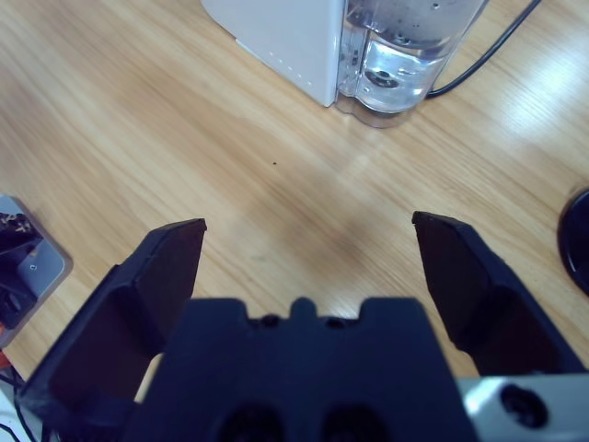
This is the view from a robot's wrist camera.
Query: Between point (378, 208) and point (23, 204), how far is it (mm)? Number only.
Result: 350
Query: What's the distance from my viewpoint to point (386, 69) (mm)? Number only.
Result: 194
Query: If I'm looking through this camera, how far away is point (23, 204) (mm)? Number only.
Result: 267
Query: in the picture how much farther away point (523, 122) is than point (159, 297)
I need it in mm. Number only.
Result: 172
